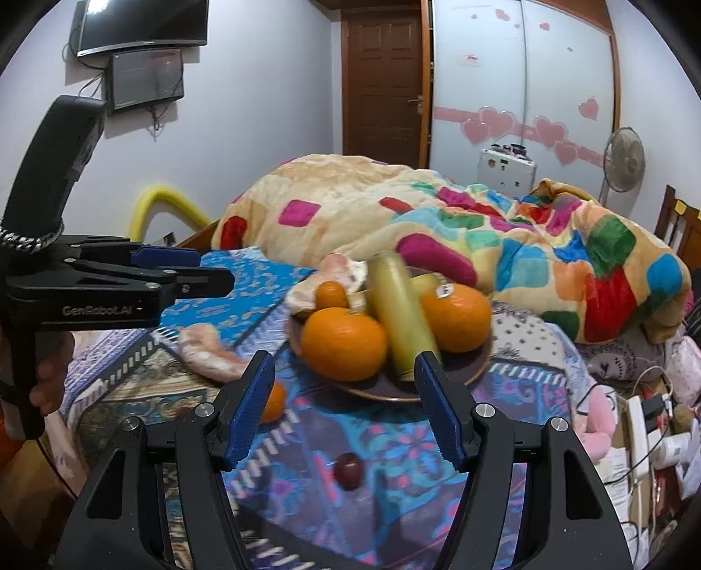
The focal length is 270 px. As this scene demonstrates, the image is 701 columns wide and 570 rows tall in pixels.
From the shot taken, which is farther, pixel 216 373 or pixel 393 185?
pixel 393 185

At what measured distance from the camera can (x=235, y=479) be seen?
138 millimetres

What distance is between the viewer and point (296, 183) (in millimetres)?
696

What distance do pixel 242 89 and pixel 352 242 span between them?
151.8cm

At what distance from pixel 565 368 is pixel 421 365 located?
22.3cm

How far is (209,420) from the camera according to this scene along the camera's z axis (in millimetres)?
68

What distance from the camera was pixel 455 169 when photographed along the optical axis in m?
1.727

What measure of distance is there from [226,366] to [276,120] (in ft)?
6.587

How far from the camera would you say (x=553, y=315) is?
381mm

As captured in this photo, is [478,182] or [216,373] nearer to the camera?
[216,373]

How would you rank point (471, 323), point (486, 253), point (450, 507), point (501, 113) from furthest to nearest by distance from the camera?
point (501, 113), point (486, 253), point (471, 323), point (450, 507)

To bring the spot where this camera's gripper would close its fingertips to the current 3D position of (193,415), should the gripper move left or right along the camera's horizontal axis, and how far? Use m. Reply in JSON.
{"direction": "left", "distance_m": 0.048}

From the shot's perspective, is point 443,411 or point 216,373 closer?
point 443,411

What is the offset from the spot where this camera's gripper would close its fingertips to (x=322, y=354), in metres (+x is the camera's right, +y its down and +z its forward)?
(-0.015, 0.006, 0.050)

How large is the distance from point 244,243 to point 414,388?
2.033 feet

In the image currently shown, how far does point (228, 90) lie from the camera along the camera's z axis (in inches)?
45.98

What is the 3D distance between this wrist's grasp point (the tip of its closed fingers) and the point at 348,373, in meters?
0.051

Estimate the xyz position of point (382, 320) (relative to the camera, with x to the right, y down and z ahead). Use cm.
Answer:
(3.1, 2.3, 20.7)

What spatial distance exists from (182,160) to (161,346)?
128.9 cm

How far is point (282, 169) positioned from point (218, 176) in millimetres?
869

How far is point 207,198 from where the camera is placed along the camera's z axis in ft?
4.396

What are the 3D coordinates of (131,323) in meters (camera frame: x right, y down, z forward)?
(-0.089, 0.014, 0.089)

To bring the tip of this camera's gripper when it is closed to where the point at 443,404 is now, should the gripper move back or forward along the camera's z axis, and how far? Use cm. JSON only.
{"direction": "back", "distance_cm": 5.0}

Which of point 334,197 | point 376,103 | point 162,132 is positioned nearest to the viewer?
point 334,197

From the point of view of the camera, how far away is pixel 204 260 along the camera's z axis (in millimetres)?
389

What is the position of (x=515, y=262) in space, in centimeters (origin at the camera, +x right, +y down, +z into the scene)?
(34.1, -5.6, 45.7)

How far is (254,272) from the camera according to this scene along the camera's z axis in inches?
14.00
